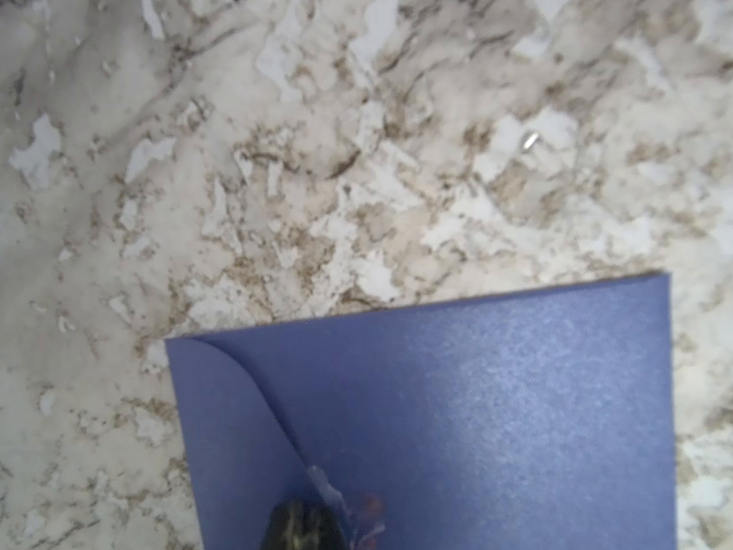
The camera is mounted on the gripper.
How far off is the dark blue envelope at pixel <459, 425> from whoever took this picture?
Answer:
Approximately 0.088 meters
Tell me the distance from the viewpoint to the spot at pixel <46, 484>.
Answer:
Approximately 0.088 meters
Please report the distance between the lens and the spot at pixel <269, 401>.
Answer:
Approximately 0.086 meters
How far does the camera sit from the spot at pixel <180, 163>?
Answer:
Approximately 0.083 meters
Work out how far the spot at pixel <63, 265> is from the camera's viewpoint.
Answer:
Approximately 0.083 meters
